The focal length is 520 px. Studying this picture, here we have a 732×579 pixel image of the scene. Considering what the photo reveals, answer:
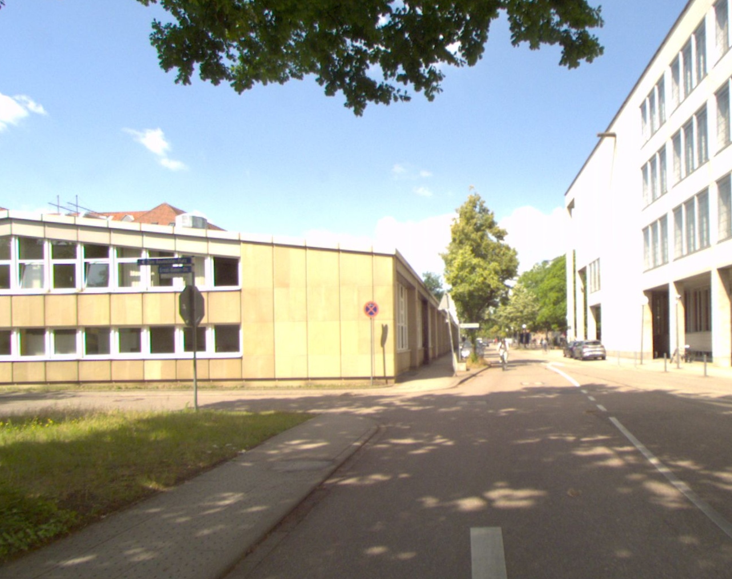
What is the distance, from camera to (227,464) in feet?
24.4

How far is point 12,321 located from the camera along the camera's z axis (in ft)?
72.8

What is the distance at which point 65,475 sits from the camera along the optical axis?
6.67 meters

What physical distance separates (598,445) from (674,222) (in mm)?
25541

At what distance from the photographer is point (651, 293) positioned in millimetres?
32371

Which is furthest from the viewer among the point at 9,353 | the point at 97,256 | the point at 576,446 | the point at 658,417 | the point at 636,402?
the point at 97,256

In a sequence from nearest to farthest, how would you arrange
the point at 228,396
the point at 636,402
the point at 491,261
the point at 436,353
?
the point at 636,402
the point at 228,396
the point at 491,261
the point at 436,353

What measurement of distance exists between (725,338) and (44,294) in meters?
28.7

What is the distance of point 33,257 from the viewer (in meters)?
23.4

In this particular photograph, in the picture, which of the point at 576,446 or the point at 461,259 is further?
the point at 461,259

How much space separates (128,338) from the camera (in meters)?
21.9

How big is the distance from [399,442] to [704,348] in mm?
28302

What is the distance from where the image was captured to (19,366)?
22.0 metres

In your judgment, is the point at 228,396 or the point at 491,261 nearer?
the point at 228,396

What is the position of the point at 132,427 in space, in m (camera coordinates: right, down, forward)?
(-4.21, 2.62, 10.55)

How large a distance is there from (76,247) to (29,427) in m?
16.5

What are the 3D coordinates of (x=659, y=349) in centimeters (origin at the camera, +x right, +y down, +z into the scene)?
(2267, 448, 3618)

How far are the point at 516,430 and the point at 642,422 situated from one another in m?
2.50

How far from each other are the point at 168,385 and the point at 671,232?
2694 centimetres

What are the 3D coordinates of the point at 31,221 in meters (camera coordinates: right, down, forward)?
(-11.89, -2.35, 22.32)

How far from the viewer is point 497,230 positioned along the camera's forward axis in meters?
33.4

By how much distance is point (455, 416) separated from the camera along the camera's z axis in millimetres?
11254

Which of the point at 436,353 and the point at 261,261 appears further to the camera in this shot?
the point at 436,353
